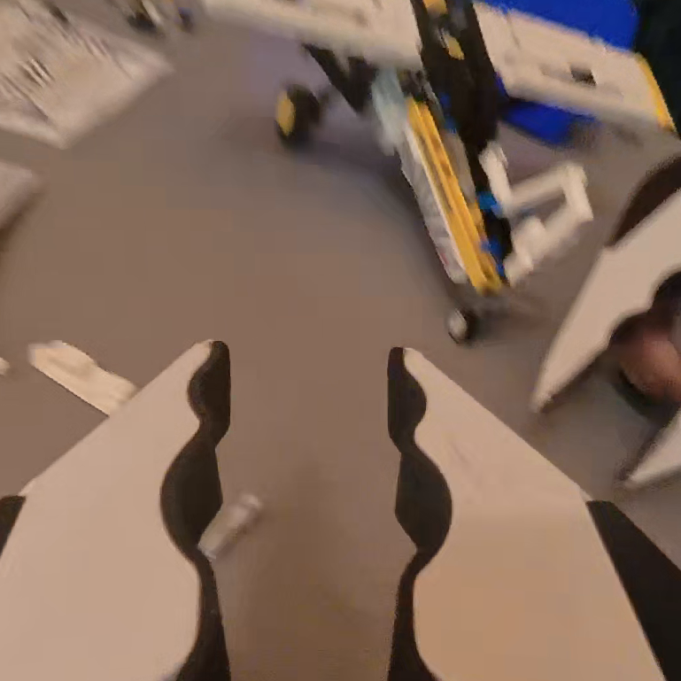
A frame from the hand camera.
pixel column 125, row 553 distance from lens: 8cm.
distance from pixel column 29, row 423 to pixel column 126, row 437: 14cm.
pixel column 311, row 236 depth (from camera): 37cm.
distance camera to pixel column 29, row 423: 22cm.
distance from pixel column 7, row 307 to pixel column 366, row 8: 21cm.
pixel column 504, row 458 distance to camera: 10cm.
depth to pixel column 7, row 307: 26cm.
